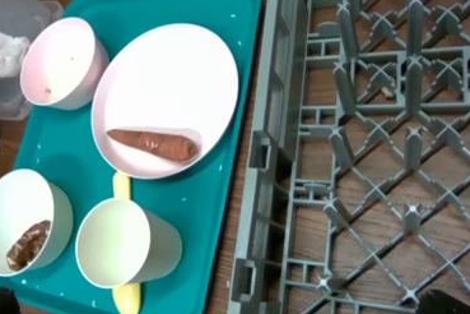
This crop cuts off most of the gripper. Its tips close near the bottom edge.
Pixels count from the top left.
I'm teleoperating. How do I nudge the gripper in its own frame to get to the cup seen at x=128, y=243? Left by 8.1 centimeters / down by 15.1 centimeters / forward by 23.3 centimeters
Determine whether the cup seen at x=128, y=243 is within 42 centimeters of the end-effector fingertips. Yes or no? Yes
